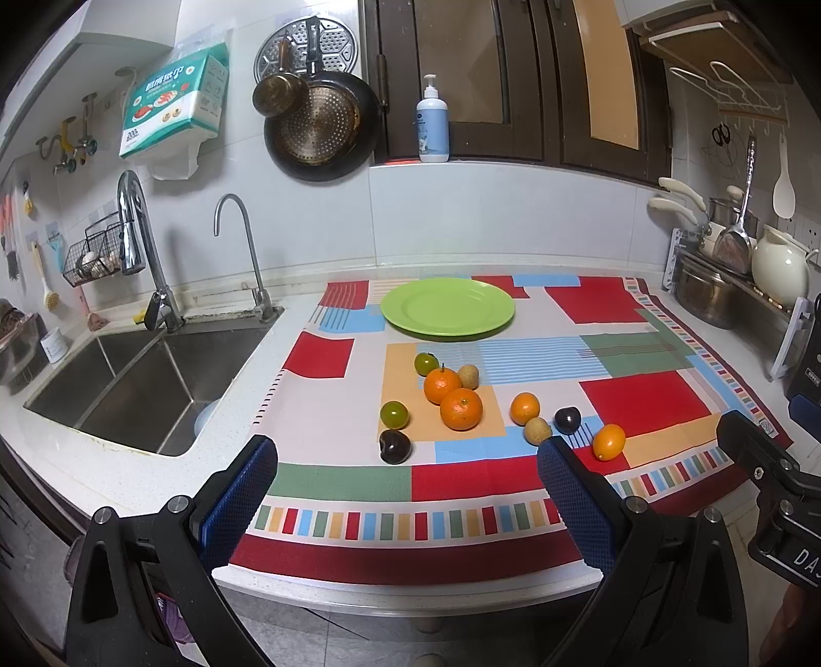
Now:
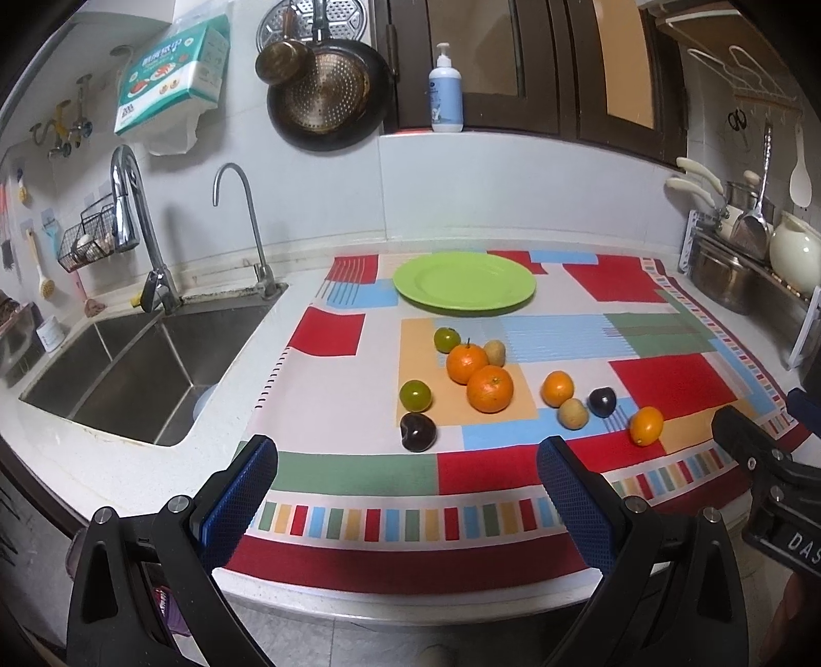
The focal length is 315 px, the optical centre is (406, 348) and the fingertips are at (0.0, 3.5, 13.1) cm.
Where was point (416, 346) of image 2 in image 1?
[399, 368]
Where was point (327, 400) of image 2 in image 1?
[317, 417]
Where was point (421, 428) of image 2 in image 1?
[397, 444]
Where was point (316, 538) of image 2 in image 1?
[304, 536]
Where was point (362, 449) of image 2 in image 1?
[346, 460]
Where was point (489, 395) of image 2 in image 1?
[459, 414]
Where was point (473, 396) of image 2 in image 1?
[444, 416]
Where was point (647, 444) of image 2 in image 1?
[608, 458]
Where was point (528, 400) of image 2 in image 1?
[498, 419]
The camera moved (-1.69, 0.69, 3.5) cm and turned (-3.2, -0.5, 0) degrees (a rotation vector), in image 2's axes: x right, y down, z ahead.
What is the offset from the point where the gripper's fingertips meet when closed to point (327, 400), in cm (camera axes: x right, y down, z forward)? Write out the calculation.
Same point in image 1: (317, 417)
Lens distortion: small
Without the rotation = (317, 417) rotated by (3.2, 0.5, 0) degrees = (321, 399)
Disparity in x = 321 - 327 = -6 px, too small to triangulate
Depth by eye ≈ 29.1 cm
Right of the camera ≈ -7.5 cm
Down from the camera ≈ 5.0 cm
Offset = (right, down, depth) - fingertips = (-7.5, 5.0, 29.1) - (0.0, 3.5, 13.1) = (-7.5, 1.5, 16.0) cm
Between the fingers? no
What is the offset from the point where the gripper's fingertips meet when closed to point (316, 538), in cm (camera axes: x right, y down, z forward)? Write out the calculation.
Same point in image 1: (304, 536)
Lens distortion: too large to triangulate
Depth by eye ≈ 17.8 cm
Right of the camera ≈ -6.0 cm
Down from the camera ≈ 12.8 cm
Offset = (right, down, depth) - fingertips = (-6.0, 12.8, 17.8) - (0.0, 3.5, 13.1) = (-6.0, 9.3, 4.7) cm
Between the fingers? no
